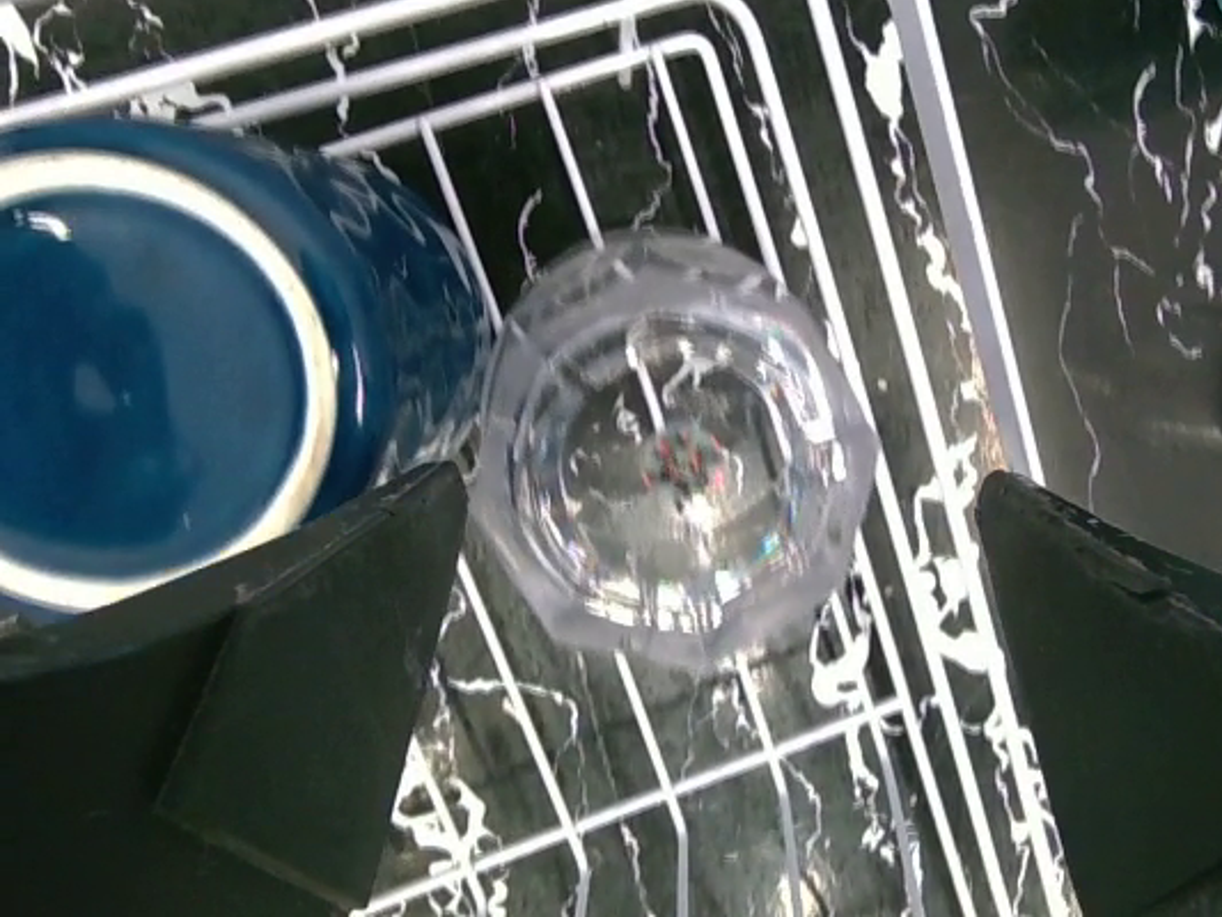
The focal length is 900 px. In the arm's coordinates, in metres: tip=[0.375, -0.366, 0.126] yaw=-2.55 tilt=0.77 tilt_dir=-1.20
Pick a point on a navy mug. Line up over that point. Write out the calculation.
Navy mug: at (163, 356)
Where the gripper would land: (725, 491)
Gap right in the image: about -0.088 m
Gap up in the image: about 0.022 m
Image right, in the arm's axes = (cos(yaw), sin(yaw)) = (cos(-2.55), sin(-2.55)) = (-0.830, -0.558)
Image up, in the arm's axes = (-sin(yaw), cos(yaw)) = (0.558, -0.830)
Move = gap right * image right + gap up * image up = -0.088 * (-0.830, -0.558) + 0.022 * (0.558, -0.830) = (0.085, 0.031) m
Target = tip + move = (0.375, -0.366) + (0.085, 0.031) = (0.460, -0.335) m
Distance to move = sqrt(0.085^2 + 0.031^2) = 0.090 m
Lined up to begin with (within 0.02 m)? 0.090 >= 0.02, so no
